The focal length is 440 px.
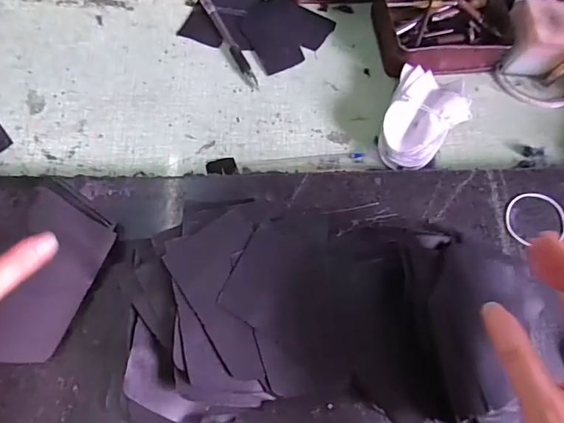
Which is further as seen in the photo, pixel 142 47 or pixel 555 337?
pixel 142 47

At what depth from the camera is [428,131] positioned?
1.364 ft

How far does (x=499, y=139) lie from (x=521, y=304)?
6.91 inches

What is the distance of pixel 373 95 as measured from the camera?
0.463 metres

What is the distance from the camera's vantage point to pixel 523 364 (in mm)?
248

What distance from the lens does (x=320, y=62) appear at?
469 millimetres

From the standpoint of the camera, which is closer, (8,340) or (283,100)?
(8,340)

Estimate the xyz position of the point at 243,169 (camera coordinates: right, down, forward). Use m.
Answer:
(-0.037, -0.041, 0.421)

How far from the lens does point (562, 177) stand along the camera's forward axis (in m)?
0.434

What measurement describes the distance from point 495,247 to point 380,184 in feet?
0.373

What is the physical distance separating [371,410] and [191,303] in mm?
162

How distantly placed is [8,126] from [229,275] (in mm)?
263

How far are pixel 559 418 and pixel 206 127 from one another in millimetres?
346

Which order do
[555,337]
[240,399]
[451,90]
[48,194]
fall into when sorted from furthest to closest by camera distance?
1. [451,90]
2. [555,337]
3. [48,194]
4. [240,399]

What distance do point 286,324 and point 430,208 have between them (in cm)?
17.3

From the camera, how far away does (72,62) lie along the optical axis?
436 millimetres

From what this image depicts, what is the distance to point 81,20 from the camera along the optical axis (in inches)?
17.74

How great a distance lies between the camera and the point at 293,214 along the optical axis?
37.9 cm

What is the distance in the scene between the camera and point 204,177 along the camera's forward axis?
0.387m

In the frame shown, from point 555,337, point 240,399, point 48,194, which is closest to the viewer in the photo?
point 240,399

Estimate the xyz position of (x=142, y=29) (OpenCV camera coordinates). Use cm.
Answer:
(-14.8, -19.3, 45.6)

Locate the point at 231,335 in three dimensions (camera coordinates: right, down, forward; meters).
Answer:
(-0.035, 0.087, 0.316)

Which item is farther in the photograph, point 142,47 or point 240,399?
point 142,47
